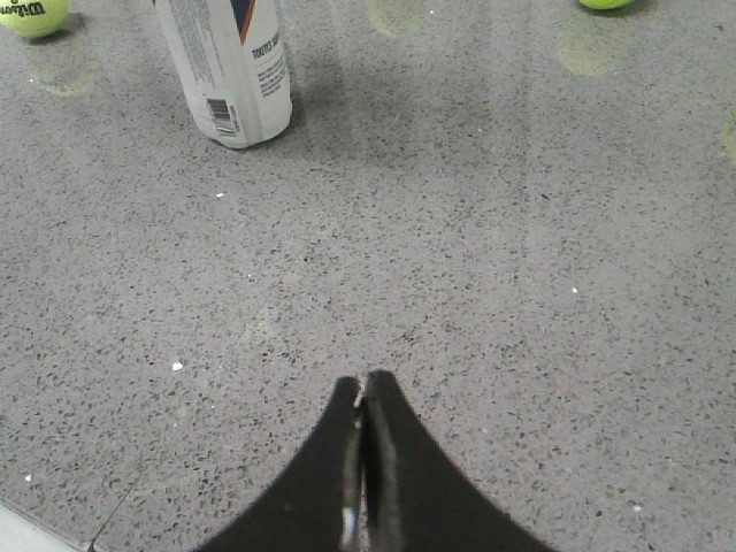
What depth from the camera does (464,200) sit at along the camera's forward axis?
355 millimetres

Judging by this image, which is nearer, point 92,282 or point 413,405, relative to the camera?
point 413,405

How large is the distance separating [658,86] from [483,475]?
1.069ft

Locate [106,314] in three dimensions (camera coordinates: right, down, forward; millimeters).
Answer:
(-144, 29, 318)

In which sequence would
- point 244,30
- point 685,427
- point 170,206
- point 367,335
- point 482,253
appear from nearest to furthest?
point 685,427, point 367,335, point 482,253, point 244,30, point 170,206

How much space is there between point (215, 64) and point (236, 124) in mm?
48

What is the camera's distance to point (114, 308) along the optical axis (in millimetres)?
321

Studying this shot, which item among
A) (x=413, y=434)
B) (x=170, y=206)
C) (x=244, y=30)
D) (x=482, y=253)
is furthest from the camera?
(x=170, y=206)

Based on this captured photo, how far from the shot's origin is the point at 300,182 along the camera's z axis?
1.251 feet

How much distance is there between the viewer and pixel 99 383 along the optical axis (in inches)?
11.32

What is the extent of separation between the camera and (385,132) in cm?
41.0

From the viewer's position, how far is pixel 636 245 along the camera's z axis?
317mm

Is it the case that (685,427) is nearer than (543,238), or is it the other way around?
(685,427)

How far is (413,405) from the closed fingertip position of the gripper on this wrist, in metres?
0.15

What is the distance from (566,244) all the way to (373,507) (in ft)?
0.85

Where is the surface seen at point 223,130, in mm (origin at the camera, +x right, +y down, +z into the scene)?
(-99, -93, 401)

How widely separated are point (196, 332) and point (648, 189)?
0.28 meters

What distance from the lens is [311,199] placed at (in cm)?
36.9

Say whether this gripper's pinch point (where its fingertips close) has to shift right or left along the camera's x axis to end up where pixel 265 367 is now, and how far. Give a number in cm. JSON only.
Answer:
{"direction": "left", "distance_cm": 5.3}

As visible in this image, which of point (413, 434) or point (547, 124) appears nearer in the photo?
point (413, 434)

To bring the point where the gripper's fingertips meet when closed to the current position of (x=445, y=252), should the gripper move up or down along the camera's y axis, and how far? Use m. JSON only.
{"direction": "up", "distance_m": 0.038}

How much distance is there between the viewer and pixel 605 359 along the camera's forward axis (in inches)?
10.66

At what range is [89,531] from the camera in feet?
0.78

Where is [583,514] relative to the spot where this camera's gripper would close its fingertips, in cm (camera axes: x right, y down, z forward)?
(8.4, 6.8, 10.9)

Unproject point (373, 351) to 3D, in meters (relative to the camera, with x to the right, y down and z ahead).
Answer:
(0.004, 0.045, 0.286)

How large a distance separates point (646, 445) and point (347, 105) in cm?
31.0

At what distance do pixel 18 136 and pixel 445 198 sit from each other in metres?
0.34
